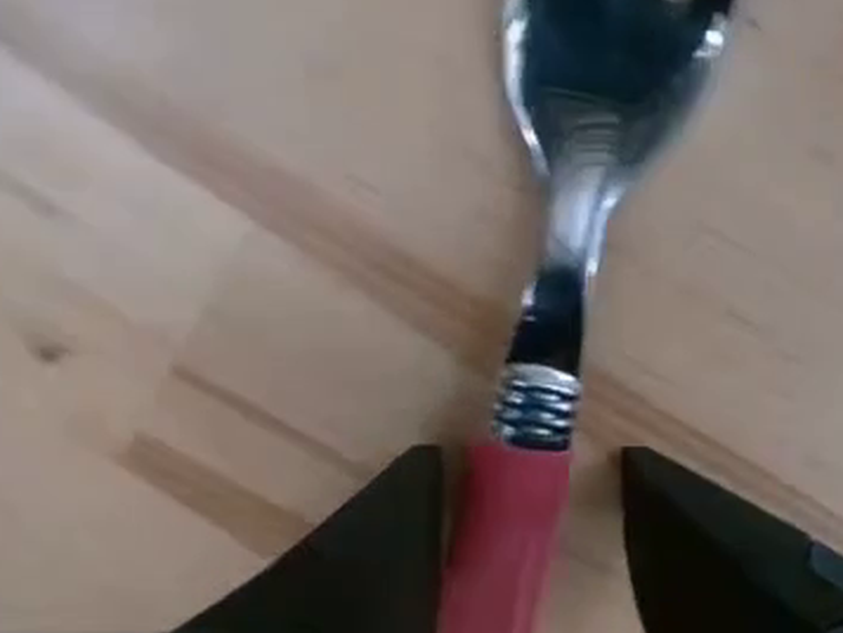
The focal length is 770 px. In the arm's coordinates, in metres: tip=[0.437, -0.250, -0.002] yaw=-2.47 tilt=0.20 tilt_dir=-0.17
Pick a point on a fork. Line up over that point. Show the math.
Fork: pixel (610, 50)
Going straight down, the gripper lands at: (543, 473)
Gap right in the image ≈ 0.006 m
Gap up in the image ≈ 0.056 m
Image right, in the arm's axes = (cos(yaw), sin(yaw)) = (cos(-2.47), sin(-2.47)) = (-0.783, -0.622)
Image up, in the arm's axes = (-sin(yaw), cos(yaw)) = (0.622, -0.783)
Move = gap right · image right + gap up · image up = 0.006 · (-0.783, -0.622) + 0.056 · (0.622, -0.783) = (0.030, -0.048) m
Goal = tip + move = (0.437, -0.250) + (0.030, -0.048) = (0.467, -0.298) m
Length of the move = √(0.030² + (-0.048)²) = 0.057 m
Lined up to begin with (within 0.02 m)? 0.057 ≥ 0.02, so no
